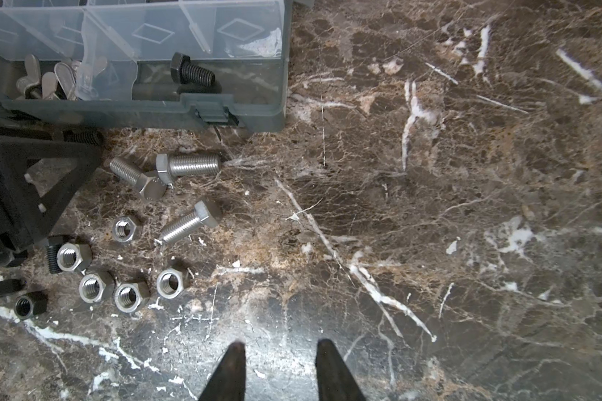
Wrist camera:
Prompt: Which sideways error, right or left from the camera's view, does the black nut seen at [32, 303] have when the gripper is the reference?
Response: left

Prompt: Which side should I shove the silver screw seen at [205, 216] from, right or left, so it slides out of the frame across the closer side edge?
Response: right

Prompt: If the black screw seen at [186, 73] were shoved to the left across the picture, would it head toward the edge or the middle?
Response: the edge

Prompt: For a vector drawn from the silver screw seen at [205, 216] to the black nut seen at [32, 303] in image coordinates, does its horizontal component point right or left?
Response: left

Prompt: If a loop walks image rows from top to bottom, which of the silver screw seen at [205, 216] or the black screw seen at [186, 73] does it hit last?
Response: the silver screw

